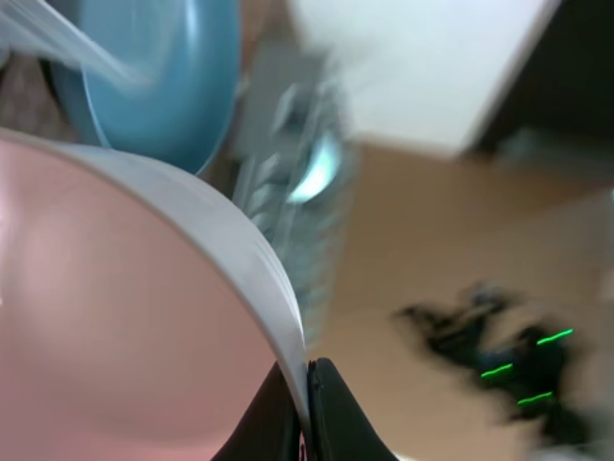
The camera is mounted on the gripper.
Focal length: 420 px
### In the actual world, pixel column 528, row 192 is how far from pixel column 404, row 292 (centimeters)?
41.3

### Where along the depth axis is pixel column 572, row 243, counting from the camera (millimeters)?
1056

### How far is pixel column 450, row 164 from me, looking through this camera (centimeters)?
113.1

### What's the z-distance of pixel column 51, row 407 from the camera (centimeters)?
13.0

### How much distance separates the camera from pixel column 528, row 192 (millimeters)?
1086

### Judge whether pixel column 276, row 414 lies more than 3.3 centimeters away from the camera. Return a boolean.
True

